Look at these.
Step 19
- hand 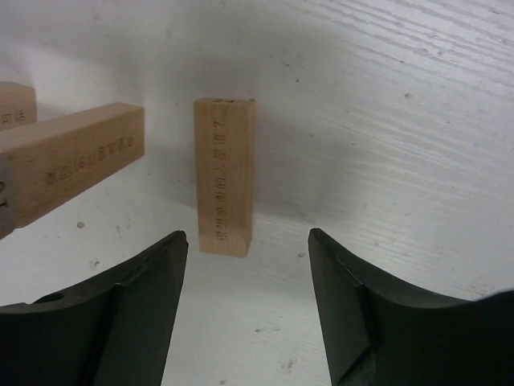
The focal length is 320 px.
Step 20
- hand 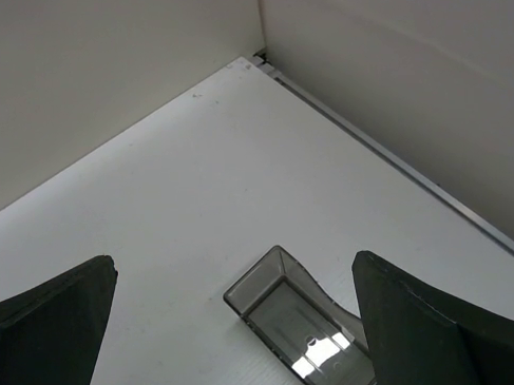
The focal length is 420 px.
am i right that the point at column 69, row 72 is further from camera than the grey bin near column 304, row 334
yep
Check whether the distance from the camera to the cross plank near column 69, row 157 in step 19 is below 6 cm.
nope
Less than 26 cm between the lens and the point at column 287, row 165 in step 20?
nope
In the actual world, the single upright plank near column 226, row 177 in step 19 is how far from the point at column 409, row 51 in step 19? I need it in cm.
roughly 8.9 cm
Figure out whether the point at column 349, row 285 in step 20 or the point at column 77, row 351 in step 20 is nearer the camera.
the point at column 77, row 351 in step 20
